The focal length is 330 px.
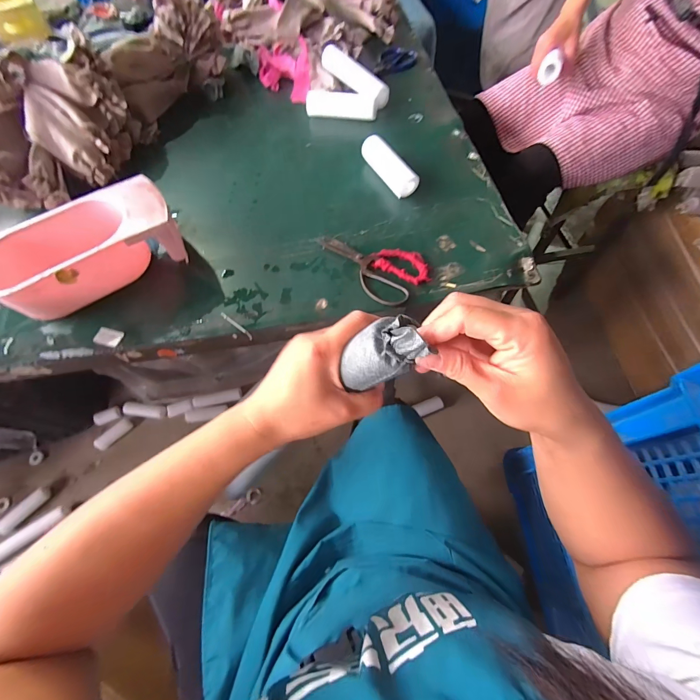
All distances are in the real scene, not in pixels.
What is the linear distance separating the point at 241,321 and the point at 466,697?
482 millimetres

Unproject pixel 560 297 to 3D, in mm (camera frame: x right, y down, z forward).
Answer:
(876, -219, 1371)

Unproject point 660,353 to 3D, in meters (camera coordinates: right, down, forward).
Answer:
(0.983, 0.011, 1.047)

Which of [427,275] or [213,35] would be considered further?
[213,35]

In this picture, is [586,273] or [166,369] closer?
[166,369]

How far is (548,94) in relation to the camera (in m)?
0.845

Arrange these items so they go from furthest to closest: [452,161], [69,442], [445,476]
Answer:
[69,442], [452,161], [445,476]

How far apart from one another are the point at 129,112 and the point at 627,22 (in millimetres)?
1114

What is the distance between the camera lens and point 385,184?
2.121 feet

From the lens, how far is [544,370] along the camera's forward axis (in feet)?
0.659

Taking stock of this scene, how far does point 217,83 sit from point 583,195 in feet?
3.208

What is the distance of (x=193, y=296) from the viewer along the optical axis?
0.565m

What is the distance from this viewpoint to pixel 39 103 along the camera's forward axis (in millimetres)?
635

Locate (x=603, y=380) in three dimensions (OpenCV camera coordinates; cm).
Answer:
(97.7, 11.7, 127.1)

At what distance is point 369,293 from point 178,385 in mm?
979

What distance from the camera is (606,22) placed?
2.555 ft

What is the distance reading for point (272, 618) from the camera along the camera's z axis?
429 millimetres

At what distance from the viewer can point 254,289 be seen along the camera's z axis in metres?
0.559

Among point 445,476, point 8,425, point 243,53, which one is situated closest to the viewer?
point 445,476

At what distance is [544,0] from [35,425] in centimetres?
213.1

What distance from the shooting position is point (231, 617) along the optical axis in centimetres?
45.3

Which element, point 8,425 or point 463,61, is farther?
point 463,61

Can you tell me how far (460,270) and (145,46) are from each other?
0.856 m
